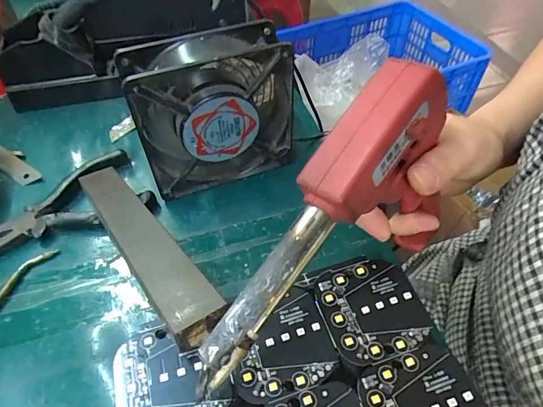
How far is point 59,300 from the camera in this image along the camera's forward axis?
0.925 ft

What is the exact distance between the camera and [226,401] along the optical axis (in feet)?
0.614

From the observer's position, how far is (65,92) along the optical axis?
0.409 meters

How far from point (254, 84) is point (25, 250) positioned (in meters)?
0.218

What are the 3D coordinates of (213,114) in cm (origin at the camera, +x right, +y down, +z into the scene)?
(-4.3, -6.6, 29.2)

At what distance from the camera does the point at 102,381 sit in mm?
246

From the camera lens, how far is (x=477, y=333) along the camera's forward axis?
318 mm

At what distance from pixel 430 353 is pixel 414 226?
70mm

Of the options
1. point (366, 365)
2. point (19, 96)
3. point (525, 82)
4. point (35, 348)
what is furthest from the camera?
point (19, 96)

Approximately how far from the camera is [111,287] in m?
0.288

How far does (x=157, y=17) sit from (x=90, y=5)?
76 millimetres

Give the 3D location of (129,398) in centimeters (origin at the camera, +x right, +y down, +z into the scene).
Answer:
(-6.8, 9.3, 18.8)

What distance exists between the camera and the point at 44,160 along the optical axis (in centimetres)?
36.9

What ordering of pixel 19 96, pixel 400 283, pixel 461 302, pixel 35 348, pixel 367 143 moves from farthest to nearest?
pixel 19 96 > pixel 461 302 > pixel 35 348 > pixel 400 283 > pixel 367 143

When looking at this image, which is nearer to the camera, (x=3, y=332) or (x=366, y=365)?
(x=366, y=365)

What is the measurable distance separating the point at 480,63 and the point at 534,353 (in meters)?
1.170

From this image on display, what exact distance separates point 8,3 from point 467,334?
621mm

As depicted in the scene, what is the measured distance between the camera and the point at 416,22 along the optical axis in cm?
134.1

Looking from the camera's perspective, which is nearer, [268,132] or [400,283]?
[400,283]

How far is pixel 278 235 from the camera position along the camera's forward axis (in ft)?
1.038

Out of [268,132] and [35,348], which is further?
[268,132]

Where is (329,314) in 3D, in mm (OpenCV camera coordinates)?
(32, 60, 214)

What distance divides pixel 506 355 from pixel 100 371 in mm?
235
